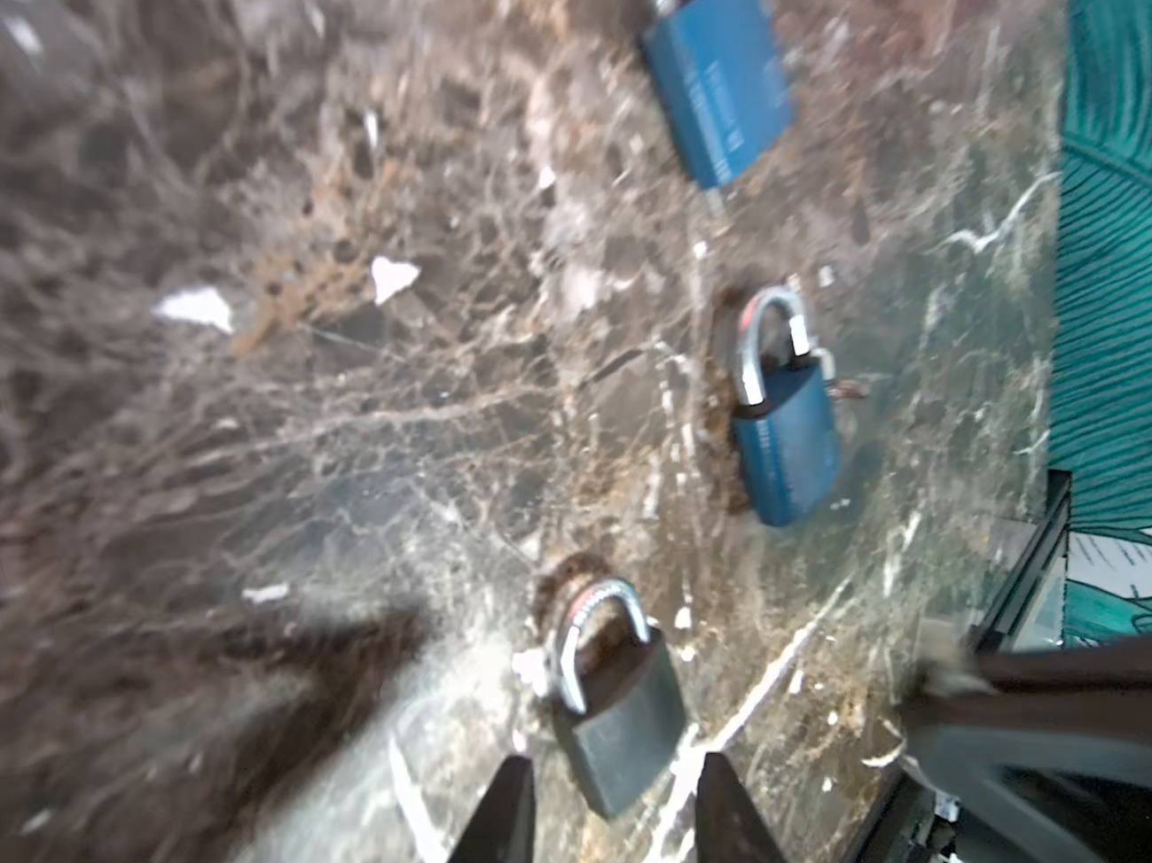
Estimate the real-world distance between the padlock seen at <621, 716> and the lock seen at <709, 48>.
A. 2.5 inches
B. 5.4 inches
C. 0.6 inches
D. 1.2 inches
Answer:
B
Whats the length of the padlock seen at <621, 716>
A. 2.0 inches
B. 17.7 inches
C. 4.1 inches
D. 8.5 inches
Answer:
A
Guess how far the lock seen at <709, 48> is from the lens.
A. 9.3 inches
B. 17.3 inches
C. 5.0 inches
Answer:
C
